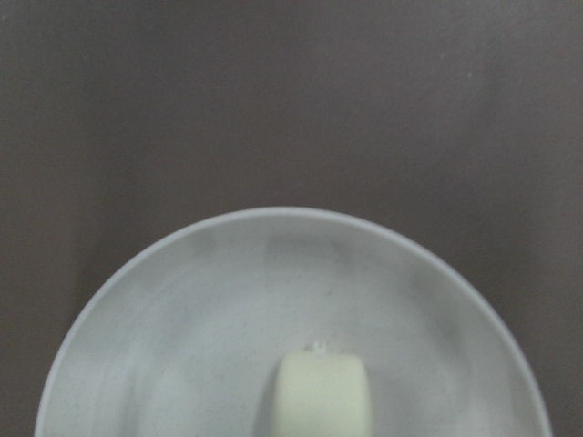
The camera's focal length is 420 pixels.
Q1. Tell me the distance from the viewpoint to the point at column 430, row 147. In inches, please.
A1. 7

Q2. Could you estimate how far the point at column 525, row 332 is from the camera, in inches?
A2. 7

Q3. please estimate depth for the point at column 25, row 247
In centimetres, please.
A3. 20

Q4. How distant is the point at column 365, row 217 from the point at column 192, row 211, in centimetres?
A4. 8

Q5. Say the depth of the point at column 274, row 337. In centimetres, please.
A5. 18

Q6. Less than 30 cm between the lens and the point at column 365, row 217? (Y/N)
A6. Y

